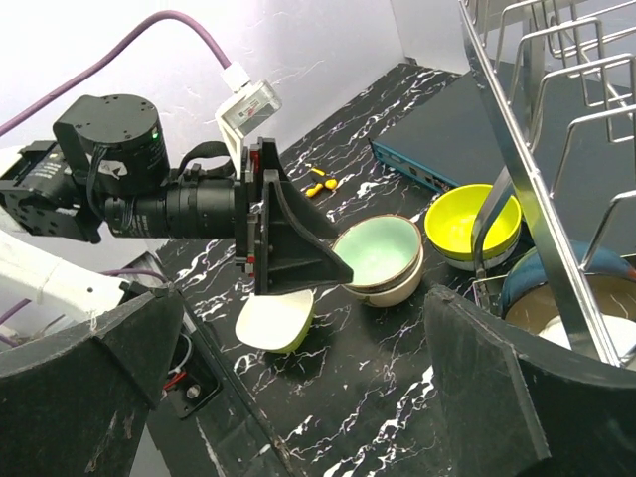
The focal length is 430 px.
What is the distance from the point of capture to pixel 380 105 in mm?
921

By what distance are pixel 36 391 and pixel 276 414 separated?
49.3 cm

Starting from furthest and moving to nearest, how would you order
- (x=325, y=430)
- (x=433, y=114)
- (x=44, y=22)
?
(x=433, y=114) > (x=44, y=22) > (x=325, y=430)

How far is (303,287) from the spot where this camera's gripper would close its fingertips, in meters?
0.216

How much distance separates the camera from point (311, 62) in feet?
2.935

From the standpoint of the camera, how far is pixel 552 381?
0.223ft

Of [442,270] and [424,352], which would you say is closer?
[424,352]

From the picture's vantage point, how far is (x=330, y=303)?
2.009ft

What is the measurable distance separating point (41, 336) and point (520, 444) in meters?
0.930

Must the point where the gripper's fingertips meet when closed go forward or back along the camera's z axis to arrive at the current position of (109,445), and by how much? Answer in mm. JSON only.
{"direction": "back", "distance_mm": 52}

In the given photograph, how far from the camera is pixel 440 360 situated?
0.418ft

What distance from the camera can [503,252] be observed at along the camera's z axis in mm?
498

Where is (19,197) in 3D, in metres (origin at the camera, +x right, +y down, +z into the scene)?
(-0.240, -0.033, 0.346)

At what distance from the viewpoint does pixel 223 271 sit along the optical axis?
74.4cm

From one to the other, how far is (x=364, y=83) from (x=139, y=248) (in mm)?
613

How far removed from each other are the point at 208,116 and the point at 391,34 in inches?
18.91

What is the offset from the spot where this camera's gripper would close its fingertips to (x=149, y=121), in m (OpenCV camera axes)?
(-0.119, -0.106, 0.172)

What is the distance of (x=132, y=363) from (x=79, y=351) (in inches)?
0.94

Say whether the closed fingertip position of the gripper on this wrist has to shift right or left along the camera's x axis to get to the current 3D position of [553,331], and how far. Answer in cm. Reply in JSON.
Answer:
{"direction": "right", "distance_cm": 19.9}

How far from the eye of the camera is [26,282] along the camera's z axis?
1.619 ft

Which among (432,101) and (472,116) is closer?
(472,116)

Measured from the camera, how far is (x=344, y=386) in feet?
1.709

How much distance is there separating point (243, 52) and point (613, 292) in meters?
0.708

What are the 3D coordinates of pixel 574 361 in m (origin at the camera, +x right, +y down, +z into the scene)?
(0.048, 0.023, 0.079)

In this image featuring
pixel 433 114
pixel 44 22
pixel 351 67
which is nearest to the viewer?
pixel 44 22

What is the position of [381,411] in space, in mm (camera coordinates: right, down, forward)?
(71, 196, 483)
